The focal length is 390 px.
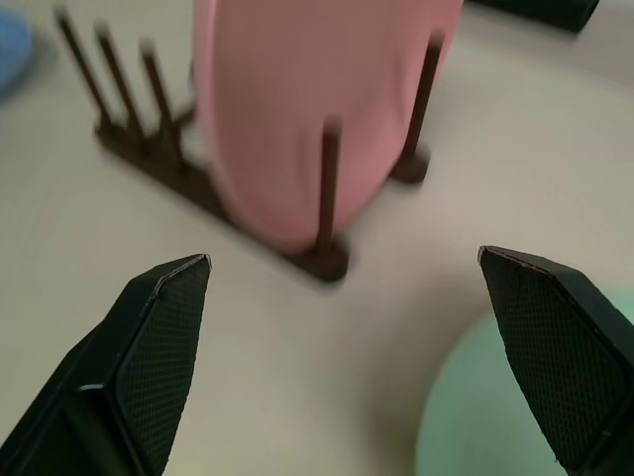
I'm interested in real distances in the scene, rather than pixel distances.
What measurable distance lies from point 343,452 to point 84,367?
0.143 meters

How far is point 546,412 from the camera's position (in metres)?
0.075

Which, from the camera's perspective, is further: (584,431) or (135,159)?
(135,159)

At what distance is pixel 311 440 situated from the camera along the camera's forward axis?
0.569ft

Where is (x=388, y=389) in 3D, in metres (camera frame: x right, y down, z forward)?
(0.037, 0.072, 0.186)

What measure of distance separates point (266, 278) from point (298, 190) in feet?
0.200

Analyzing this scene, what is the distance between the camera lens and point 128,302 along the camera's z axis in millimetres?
69

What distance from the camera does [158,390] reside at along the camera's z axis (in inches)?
2.70

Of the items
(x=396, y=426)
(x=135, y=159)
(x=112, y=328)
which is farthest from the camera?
(x=135, y=159)

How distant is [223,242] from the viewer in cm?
24.3

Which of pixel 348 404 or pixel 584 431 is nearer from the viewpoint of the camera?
pixel 584 431

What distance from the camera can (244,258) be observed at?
235 millimetres

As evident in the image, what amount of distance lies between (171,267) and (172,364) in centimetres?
2.1

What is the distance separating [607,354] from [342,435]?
13.8 cm

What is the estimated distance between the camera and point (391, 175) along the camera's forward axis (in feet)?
0.908

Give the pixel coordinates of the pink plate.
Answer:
(317, 98)

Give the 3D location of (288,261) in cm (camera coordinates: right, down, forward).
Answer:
(-1.4, 1.4, 23.4)

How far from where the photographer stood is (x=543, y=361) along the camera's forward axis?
0.249 feet
